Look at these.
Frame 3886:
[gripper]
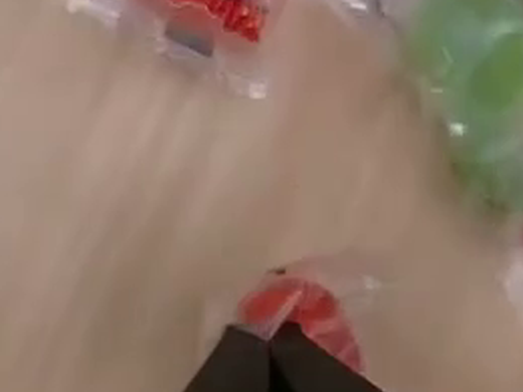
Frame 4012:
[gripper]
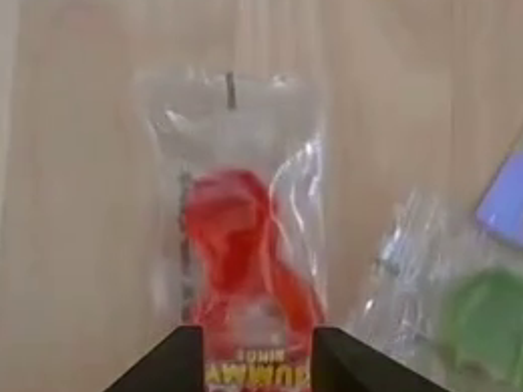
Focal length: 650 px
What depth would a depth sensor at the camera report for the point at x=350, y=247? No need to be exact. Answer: 5 inches.
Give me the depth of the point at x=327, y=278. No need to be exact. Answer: 5 inches.
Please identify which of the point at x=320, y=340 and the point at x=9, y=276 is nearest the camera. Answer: The point at x=320, y=340.
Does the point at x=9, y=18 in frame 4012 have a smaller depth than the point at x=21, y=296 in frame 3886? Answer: No.
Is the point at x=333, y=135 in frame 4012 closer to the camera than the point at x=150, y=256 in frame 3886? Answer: No.
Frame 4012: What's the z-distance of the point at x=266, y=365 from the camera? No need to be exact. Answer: 5 inches.
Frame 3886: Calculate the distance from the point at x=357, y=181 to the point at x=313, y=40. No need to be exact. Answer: 1 inch.
